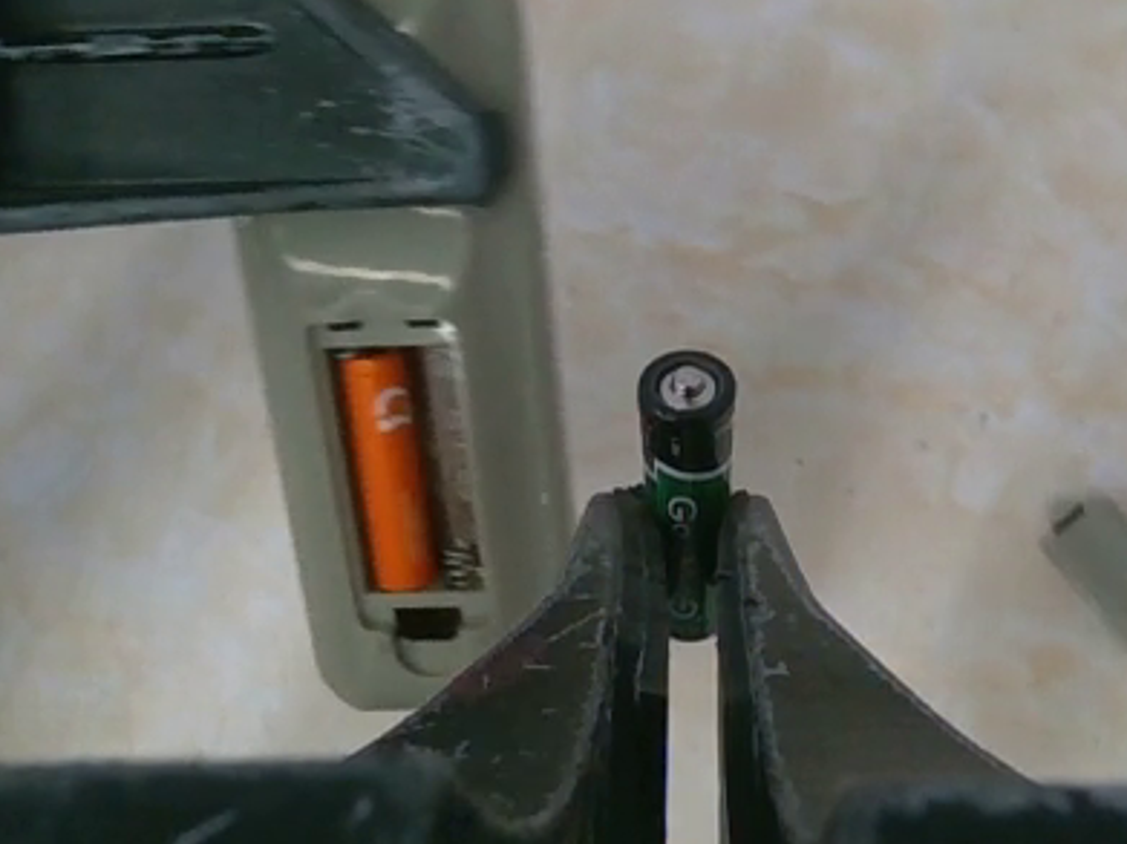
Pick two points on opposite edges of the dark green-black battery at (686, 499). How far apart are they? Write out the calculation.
Actual span ~ 3.0 cm
Opposite edges: (686, 352), (686, 638)
Span in pixels = 638 - 352 = 286 px
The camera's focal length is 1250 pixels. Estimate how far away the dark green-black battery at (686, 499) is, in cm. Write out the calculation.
Distance from the camera = focal length * actual span / span in pixels = 1250 * 3.0 / 286 = 13.1 cm
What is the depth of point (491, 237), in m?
0.193
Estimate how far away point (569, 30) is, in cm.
44.9
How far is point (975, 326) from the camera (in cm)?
38.4
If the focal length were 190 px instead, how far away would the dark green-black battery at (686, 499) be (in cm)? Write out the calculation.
Distance from the camera = focal length * actual span / span in pixels = 190 * 3.0 / 286 = 2.0 cm
